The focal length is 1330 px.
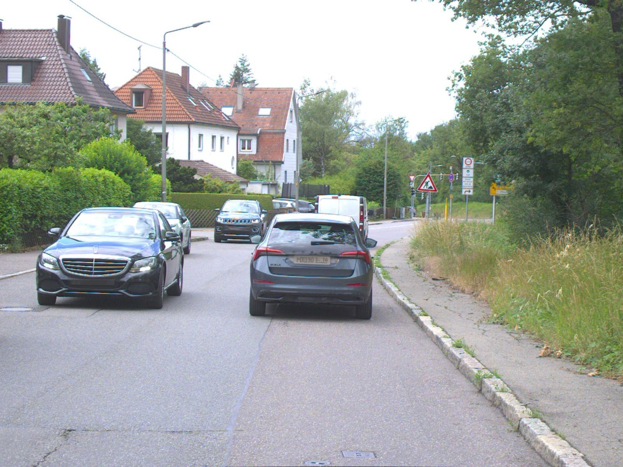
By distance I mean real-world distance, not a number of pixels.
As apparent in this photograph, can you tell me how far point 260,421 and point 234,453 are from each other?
3.79 feet

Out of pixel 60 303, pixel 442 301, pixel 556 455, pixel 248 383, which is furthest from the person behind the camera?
pixel 442 301

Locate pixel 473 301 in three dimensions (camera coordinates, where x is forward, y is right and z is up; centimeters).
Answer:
(2180, 265, -111)

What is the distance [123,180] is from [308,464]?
3599cm

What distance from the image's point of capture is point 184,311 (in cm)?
1900

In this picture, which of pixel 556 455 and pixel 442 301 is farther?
pixel 442 301

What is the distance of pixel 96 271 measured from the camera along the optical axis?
18813 millimetres

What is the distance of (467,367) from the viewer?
1314 cm

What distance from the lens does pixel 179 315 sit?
1828 centimetres

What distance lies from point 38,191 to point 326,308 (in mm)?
16958

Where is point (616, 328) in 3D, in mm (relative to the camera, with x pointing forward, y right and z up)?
(12779, 2926, -910)

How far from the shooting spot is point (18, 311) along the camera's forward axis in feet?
59.2

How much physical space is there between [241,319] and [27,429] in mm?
8860

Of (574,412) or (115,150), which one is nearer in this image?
(574,412)

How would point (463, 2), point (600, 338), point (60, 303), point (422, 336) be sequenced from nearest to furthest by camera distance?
1. point (600, 338)
2. point (422, 336)
3. point (60, 303)
4. point (463, 2)

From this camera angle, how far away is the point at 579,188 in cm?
3660

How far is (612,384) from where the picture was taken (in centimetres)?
1161

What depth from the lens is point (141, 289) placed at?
18.8 m

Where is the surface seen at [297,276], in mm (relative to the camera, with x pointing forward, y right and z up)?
(17556, -188, -561)

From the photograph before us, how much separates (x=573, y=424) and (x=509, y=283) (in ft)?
40.6

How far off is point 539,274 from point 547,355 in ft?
7.50

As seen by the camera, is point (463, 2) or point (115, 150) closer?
point (463, 2)

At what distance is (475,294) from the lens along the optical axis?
77.7ft
